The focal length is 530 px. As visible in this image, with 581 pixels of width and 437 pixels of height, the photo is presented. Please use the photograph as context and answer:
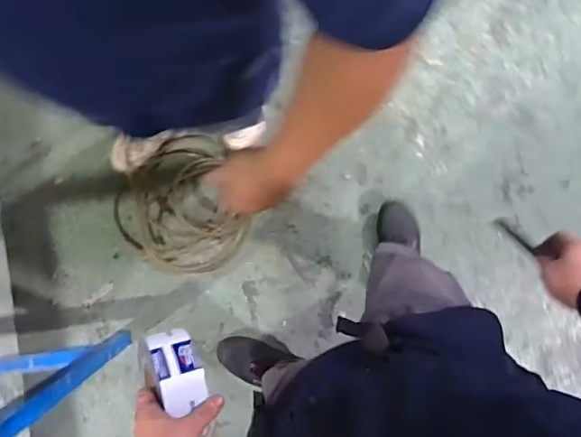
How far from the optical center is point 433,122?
156.4cm

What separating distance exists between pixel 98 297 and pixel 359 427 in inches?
50.99

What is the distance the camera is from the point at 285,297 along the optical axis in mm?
1523

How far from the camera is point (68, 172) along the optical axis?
1510 mm

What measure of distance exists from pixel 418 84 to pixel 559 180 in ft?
1.806

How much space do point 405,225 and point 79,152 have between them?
94.0 centimetres

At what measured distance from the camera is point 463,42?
1.555m

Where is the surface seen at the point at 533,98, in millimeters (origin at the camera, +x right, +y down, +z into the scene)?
(732, -360, 1585)

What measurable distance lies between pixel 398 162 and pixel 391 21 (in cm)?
121.9

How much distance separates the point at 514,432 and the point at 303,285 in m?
1.271

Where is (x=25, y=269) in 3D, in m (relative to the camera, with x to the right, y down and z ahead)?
(-0.804, 0.155, 1.599)

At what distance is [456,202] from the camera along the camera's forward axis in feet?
5.143

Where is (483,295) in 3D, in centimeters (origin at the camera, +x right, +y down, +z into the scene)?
(57.5, 23.0, 157.3)

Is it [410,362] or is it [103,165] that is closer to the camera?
[410,362]

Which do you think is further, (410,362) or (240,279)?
(240,279)

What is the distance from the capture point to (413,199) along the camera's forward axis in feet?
5.101

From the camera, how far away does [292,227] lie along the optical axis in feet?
5.042

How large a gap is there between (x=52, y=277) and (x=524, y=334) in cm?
139.7

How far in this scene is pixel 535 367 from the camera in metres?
1.592

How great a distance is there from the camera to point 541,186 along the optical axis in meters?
1.654
